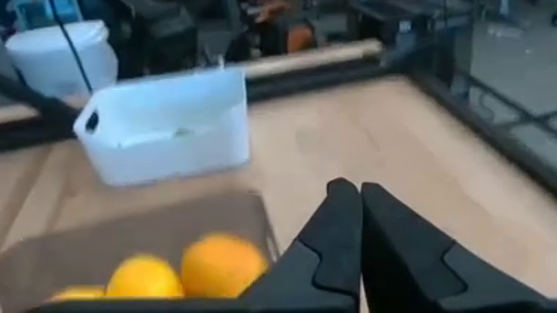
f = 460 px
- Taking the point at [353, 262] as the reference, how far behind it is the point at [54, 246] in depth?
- 0.304 m
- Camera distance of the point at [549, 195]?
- 0.436 m
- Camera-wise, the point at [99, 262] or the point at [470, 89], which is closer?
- the point at [99, 262]
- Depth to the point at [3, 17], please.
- 2.735 m
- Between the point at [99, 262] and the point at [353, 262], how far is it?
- 0.359 m
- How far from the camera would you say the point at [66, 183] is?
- 0.597 m
